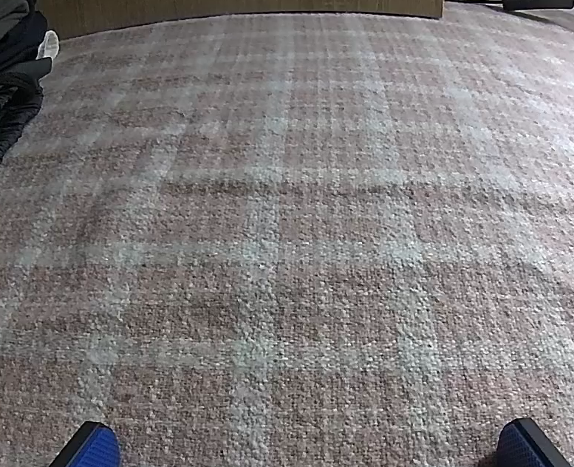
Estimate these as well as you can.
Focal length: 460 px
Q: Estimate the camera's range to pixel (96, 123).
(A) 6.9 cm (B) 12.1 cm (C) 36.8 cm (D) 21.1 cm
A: (D) 21.1 cm
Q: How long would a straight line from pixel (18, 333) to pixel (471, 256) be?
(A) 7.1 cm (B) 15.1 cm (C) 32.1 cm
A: (B) 15.1 cm
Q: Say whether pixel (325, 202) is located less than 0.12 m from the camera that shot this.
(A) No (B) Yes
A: (A) No
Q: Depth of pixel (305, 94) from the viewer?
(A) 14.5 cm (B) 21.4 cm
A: (B) 21.4 cm
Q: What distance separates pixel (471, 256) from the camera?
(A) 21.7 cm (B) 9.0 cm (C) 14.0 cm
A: (C) 14.0 cm
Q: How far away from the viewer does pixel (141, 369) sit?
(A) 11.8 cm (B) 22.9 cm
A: (A) 11.8 cm
